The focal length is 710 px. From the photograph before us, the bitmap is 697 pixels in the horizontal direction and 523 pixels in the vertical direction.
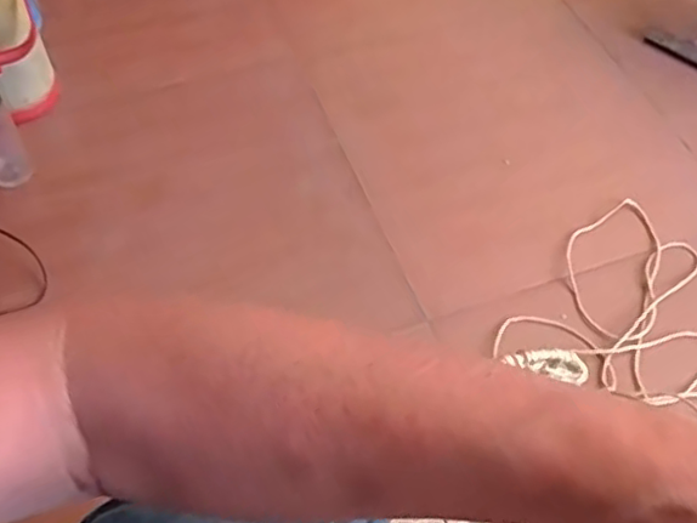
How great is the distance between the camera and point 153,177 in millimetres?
1171

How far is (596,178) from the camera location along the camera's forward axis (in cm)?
118.3

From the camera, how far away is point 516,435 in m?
0.23

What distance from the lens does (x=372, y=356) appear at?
258mm

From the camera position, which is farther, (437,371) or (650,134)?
(650,134)

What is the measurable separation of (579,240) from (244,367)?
96.5cm

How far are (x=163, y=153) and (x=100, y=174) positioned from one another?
107 millimetres

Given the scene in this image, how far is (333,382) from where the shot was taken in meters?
0.25

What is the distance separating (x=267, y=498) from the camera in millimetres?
267

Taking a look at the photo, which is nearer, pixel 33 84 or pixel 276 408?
pixel 276 408

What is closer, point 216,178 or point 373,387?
point 373,387

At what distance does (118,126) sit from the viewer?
3.884 ft

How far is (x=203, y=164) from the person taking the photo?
1.19 metres

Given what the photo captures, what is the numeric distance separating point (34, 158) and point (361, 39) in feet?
2.01

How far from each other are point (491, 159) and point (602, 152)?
19.5 centimetres

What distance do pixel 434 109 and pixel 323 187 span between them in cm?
25.0

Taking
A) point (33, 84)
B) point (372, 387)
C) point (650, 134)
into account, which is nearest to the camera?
point (372, 387)

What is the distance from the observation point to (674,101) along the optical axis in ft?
4.23

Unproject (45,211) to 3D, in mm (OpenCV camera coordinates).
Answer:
(-456, -76, 1066)

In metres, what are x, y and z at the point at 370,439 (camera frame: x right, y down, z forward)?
(0.008, 0.060, 0.243)

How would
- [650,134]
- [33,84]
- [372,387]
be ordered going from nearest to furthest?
[372,387] → [33,84] → [650,134]

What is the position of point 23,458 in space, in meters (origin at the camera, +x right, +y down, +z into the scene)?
(-0.114, 0.069, 0.252)

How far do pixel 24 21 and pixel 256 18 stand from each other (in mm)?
404
